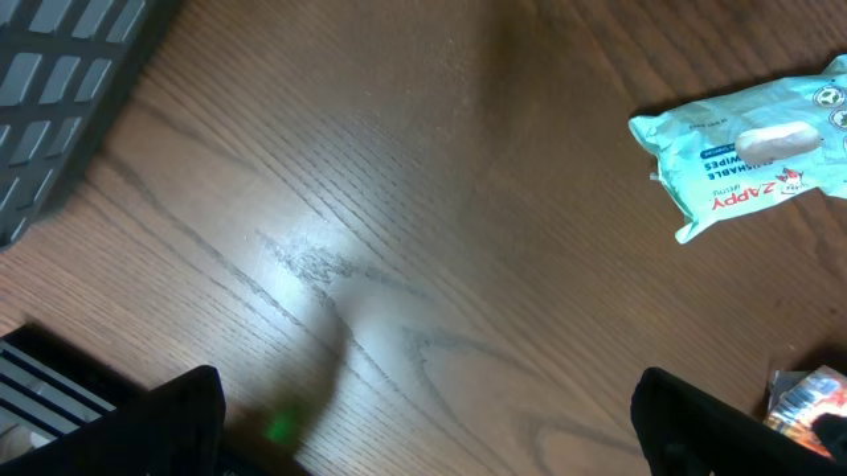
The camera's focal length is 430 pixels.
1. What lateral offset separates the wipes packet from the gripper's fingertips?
My estimate is 18.1 cm to the right.
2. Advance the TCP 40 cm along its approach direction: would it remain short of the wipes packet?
No.
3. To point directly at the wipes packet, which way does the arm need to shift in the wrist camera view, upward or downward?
Move the hand up.
